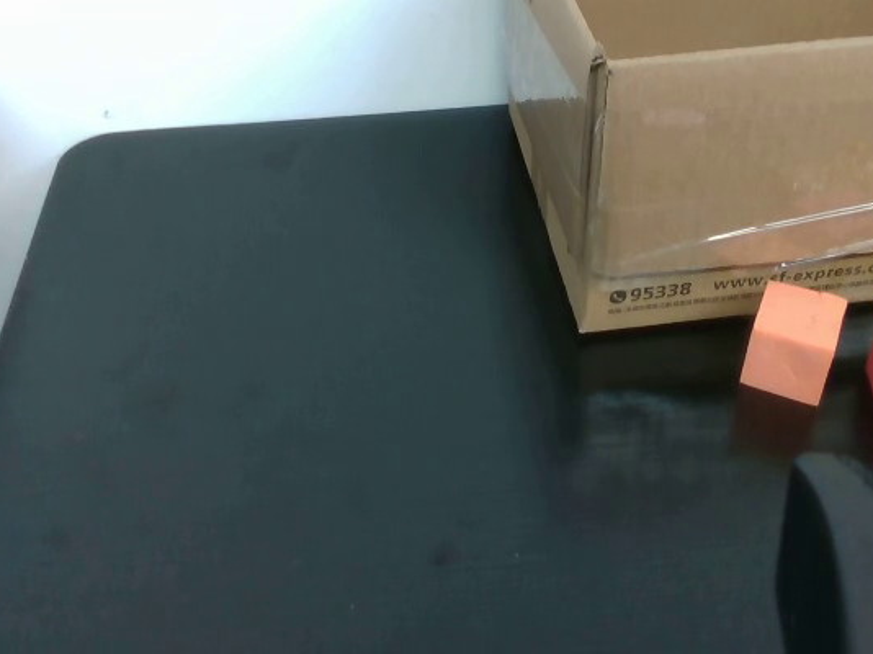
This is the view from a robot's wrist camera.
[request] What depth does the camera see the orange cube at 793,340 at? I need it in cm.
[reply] It's about 42.6 cm away.
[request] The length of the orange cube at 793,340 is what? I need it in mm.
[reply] Around 50 mm, longest side.
